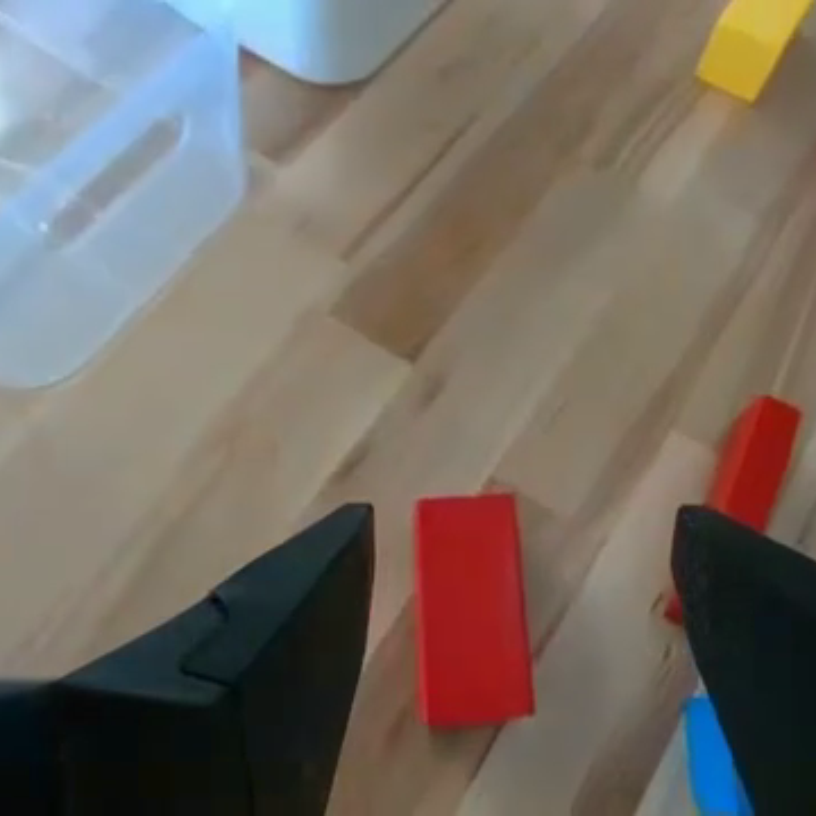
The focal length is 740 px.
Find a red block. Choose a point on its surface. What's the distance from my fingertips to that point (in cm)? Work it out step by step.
Where the fingertips would meet: pixel (537, 543), depth ≈ 11.0 cm
Red block: pixel (477, 687), depth ≈ 19.0 cm
Ahead = object depth - fingertip depth = 19.0 - 11.0 = 8.0 cm
Right of the fingertips ≈ -0.8 cm
Down from the fingertips ≈ 5.2 cm
Straight-line distance = √(ahead² + right² + down²) = √(8.0² + (-0.8)² + 5.2²) = 9.6 cm
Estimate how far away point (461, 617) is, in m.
0.20
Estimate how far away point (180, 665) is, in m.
0.06
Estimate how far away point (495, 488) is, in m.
0.24
